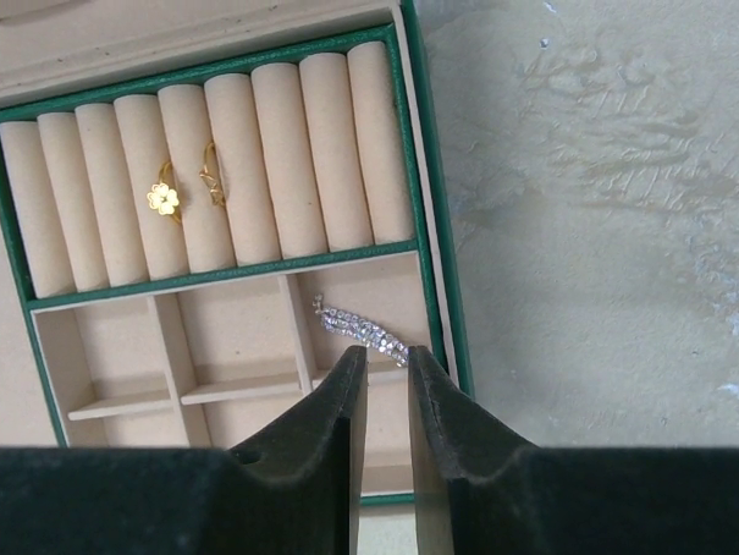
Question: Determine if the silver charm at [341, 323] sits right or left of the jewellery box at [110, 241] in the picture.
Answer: Right.

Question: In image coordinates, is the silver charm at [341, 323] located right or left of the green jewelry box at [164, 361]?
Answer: Right.

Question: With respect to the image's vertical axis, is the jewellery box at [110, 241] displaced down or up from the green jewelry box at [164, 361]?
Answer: Up.

